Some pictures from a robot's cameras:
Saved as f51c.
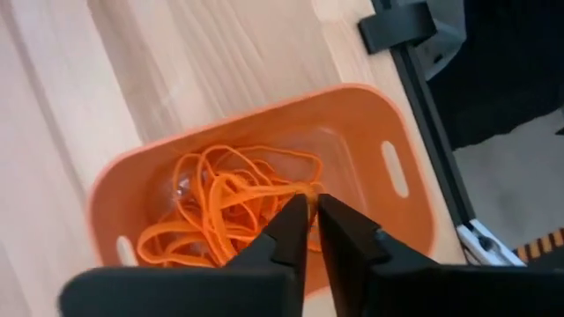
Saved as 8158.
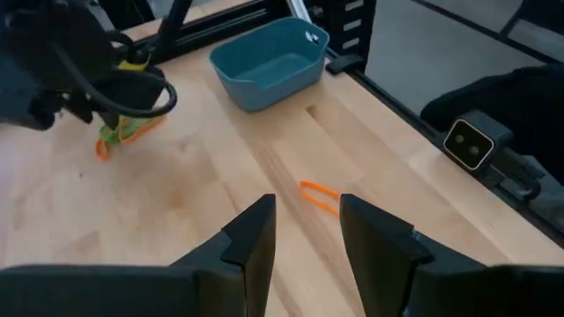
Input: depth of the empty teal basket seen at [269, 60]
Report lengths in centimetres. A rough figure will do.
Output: 45 centimetres
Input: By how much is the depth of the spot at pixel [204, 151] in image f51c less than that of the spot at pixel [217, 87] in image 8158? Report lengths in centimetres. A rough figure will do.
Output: 27 centimetres
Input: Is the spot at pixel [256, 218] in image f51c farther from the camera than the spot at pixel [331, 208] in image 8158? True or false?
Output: false
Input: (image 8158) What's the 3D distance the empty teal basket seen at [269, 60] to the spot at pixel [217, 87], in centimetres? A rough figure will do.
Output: 9 centimetres
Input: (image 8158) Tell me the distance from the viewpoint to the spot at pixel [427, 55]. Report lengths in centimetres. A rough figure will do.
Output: 175 centimetres
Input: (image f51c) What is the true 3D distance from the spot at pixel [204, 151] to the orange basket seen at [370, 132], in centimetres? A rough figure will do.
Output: 10 centimetres
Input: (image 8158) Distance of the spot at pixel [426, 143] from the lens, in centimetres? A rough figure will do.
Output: 33 centimetres
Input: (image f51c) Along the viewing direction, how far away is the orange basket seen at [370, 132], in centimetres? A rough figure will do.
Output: 16 centimetres
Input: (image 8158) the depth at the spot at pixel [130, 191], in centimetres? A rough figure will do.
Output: 33 centimetres
